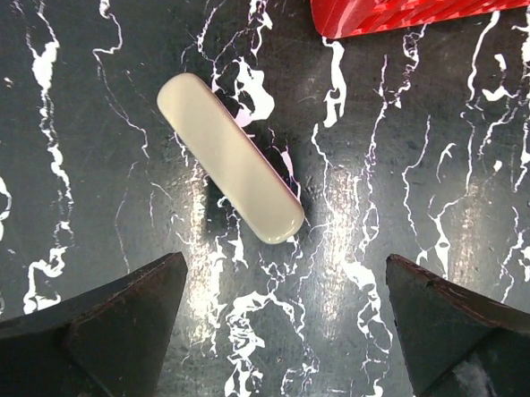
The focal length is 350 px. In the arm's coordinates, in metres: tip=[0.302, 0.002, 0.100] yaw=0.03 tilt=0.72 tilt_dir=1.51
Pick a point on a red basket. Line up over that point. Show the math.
Red basket: pixel (341, 17)
Where the gripper would land: (279, 241)
Gap right in the image ≈ 0.029 m
Gap up in the image ≈ 0.112 m
Image right, in the arm's axes = (cos(yaw), sin(yaw)) = (cos(0.03), sin(0.03)) = (1.000, 0.030)
Image up, in the arm's axes = (-sin(yaw), cos(yaw)) = (-0.030, 1.000)
Move = gap right × image right + gap up × image up = 0.029 × (1.000, 0.030) + 0.112 × (-0.030, 1.000) = (0.026, 0.113) m
New position = tip + move = (0.302, 0.002) + (0.026, 0.113) = (0.328, 0.115) m
Length of the move = √(0.026² + 0.113²) = 0.116 m
Lined up before moving (within 0.02 m)? 0.116 ≥ 0.02, so no
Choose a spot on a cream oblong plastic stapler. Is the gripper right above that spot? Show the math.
Cream oblong plastic stapler: pixel (193, 111)
Where the gripper would land: (279, 241)
Gap right in the image ≈ -0.045 m
Gap up in the image ≈ 0.066 m
Image right, in the arm's axes = (cos(yaw), sin(yaw)) = (cos(0.03), sin(0.03)) = (1.000, 0.030)
Image up, in the arm's axes = (-sin(yaw), cos(yaw)) = (-0.030, 1.000)
Move = gap right × image right + gap up × image up = -0.045 × (1.000, 0.030) + 0.066 × (-0.030, 1.000) = (-0.047, 0.065) m
New position = tip + move = (0.302, 0.002) + (-0.047, 0.065) = (0.255, 0.067) m
Length of the move = √((-0.047)² + 0.065²) = 0.080 m
Lined up (within 0.02 m)? 0.080 ≥ 0.02, so no
